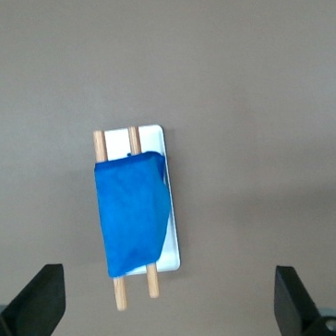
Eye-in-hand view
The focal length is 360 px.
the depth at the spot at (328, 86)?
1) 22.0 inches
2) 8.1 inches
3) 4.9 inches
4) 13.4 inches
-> 1
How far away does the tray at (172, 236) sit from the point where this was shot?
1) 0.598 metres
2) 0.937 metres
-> 1
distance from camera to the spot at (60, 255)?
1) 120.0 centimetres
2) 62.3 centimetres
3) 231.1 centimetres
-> 2
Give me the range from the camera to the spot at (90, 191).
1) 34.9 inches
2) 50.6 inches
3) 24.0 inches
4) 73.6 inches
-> 3
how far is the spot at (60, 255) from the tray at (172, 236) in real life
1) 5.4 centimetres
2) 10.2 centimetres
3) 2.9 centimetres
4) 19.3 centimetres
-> 4
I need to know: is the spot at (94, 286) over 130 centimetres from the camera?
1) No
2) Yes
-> 1
